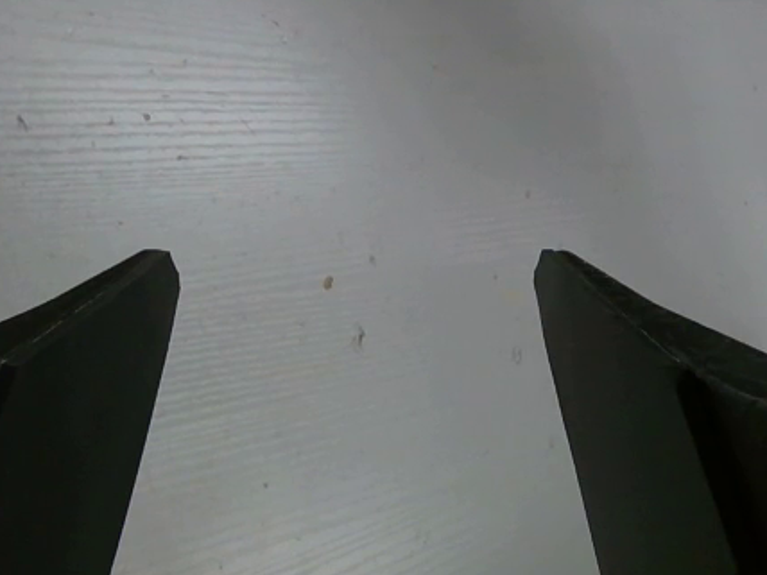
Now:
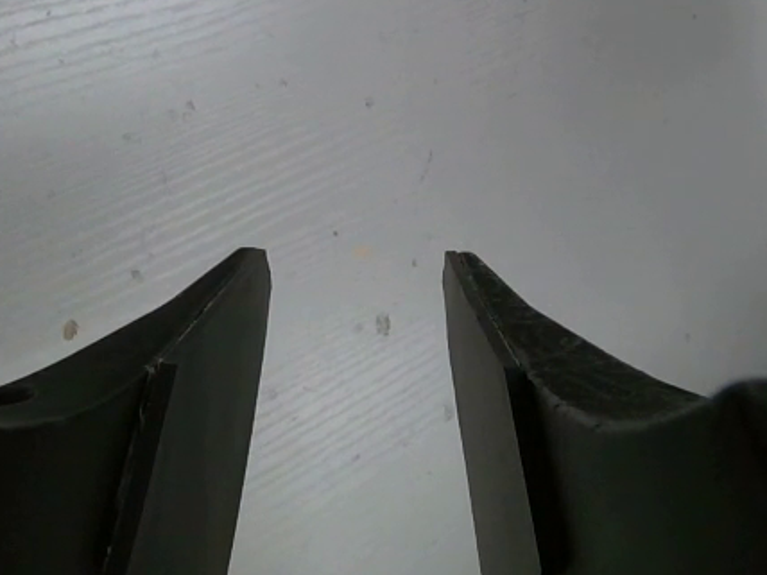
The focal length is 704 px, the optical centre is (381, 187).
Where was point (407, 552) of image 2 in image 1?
[509, 549]
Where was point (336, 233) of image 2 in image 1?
[493, 278]
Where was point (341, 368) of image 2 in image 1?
[484, 378]
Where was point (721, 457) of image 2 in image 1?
on the gripper
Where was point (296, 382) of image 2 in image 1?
[453, 377]
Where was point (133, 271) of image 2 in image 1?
[368, 258]
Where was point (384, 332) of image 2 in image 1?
[515, 362]
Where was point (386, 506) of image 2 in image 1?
[499, 502]
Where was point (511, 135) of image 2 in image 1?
[613, 247]
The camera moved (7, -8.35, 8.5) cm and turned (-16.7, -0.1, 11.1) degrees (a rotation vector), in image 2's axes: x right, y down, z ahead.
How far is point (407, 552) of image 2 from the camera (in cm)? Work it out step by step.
In image 1: (509, 549)
Lens distortion: small
With the camera's turn undone = (509, 549) rotated by (16.7, 0.1, -11.1) degrees = (541, 291)
Shift in y = 291 - 552 = -261 px
Pixels from centre = 291 - 187 = 104 px
Depth = (focal length * move down - pixels from centre * move ahead) / shift = (704 * (-8.35) - 104 * 8.5) / (-261) = (-5878.4 - 884) / (-261) = -6762.4 / (-261) = 25.9 cm
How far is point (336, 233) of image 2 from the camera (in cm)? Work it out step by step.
In image 1: (493, 278)
Lens distortion: small
With the camera's turn undone = (493, 278) rotated by (16.7, 0.1, -11.1) degrees = (491, 49)
Shift in y = 49 - 233 = -184 px
Pixels from centre = 49 - 187 = -138 px
Depth = (focal length * move down - pixels from centre * move ahead) / shift = (704 * (-8.35) - (-138) * 8.5) / (-184) = (-5878.4 - (-1173)) / (-184) = -4705.4 / (-184) = 25.6 cm
